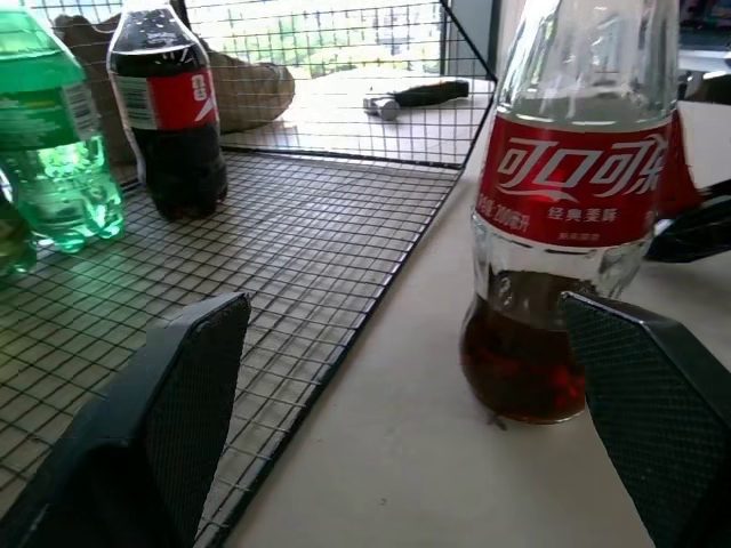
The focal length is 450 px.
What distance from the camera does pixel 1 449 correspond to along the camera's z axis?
0.544 feet

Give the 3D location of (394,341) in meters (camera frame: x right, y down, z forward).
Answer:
(0.013, 0.031, 0.212)

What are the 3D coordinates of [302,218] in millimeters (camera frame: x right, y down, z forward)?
(-46, -41, 320)

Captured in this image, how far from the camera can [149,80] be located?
0.274 metres

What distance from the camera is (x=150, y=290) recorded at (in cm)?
25.0

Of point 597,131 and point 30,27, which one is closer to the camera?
point 597,131

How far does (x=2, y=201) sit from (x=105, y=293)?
0.233ft

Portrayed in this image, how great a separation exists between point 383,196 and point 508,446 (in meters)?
0.221

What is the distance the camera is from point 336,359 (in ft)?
0.664

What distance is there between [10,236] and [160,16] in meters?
0.157

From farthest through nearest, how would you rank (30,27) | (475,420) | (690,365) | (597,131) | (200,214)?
(200,214), (30,27), (475,420), (597,131), (690,365)

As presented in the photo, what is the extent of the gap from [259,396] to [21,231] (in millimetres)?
176

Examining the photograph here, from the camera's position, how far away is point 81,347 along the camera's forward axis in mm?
211

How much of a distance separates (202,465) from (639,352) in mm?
73

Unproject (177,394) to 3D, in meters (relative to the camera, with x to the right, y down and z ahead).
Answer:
(-0.028, 0.017, 0.065)

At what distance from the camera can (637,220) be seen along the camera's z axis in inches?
5.20

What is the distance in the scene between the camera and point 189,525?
0.223 ft

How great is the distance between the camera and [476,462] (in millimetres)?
159

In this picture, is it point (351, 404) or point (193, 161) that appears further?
point (193, 161)

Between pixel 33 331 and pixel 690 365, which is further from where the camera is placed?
pixel 33 331

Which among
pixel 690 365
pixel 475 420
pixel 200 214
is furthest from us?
pixel 200 214

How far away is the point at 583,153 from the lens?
0.404 ft

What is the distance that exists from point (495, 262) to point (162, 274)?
0.198 m
